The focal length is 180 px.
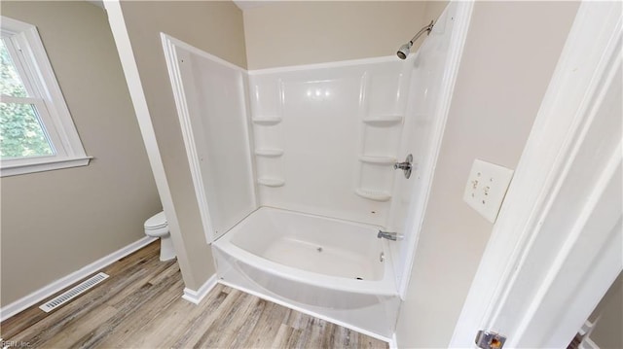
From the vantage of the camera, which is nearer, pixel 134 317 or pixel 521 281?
pixel 521 281

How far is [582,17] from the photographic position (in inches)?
9.7

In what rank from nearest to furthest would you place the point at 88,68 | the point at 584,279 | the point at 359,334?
the point at 584,279, the point at 359,334, the point at 88,68

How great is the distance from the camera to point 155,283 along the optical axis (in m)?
1.49

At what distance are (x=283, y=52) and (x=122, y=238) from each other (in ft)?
7.52

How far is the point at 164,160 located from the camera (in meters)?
1.06

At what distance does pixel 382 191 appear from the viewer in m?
1.64

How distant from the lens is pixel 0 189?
1.16 metres

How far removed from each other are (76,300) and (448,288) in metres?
2.36

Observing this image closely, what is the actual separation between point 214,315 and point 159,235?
0.91 metres

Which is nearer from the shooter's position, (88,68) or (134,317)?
(134,317)

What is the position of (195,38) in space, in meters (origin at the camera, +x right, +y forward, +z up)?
(-0.75, 1.19, 0.88)

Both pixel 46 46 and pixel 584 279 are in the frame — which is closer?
pixel 584 279

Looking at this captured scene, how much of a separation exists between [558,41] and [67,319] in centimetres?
253

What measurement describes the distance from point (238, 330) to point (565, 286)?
4.83 feet

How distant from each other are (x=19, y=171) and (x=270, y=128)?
1.68 metres

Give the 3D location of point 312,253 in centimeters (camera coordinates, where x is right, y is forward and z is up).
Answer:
(1, 179, -77)

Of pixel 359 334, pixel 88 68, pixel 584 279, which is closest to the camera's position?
pixel 584 279

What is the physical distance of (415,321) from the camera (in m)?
0.83

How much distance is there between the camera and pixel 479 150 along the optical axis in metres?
0.48

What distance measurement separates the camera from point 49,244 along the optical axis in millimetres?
1377

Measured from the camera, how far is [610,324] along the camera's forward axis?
925mm

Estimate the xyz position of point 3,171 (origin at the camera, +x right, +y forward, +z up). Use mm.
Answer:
(-1936, 1156, 18)
